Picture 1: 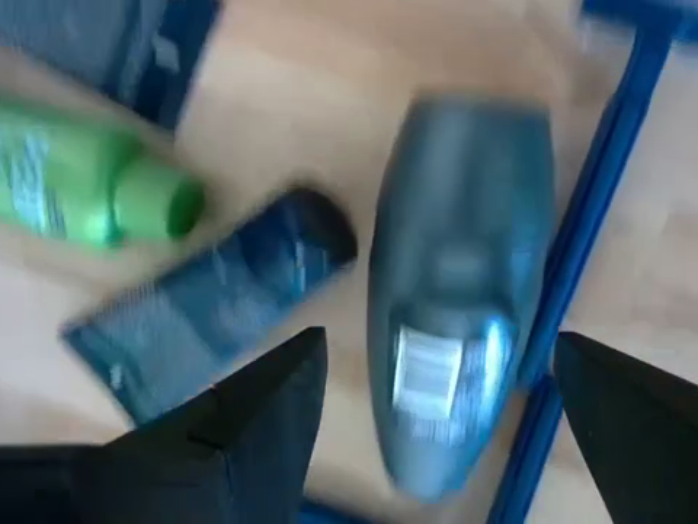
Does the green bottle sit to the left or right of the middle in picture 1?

left

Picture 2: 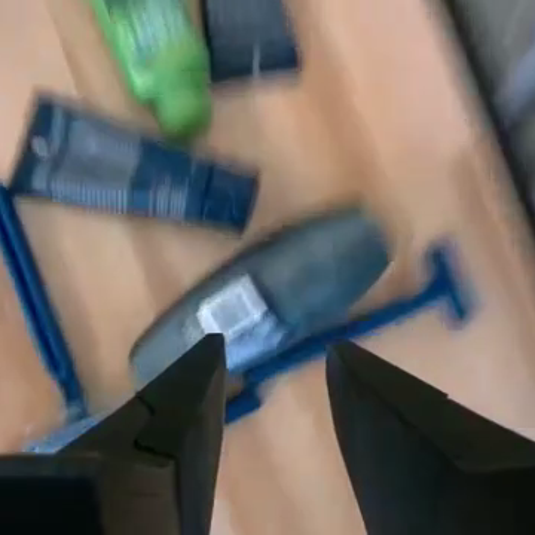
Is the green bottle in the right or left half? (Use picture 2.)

left

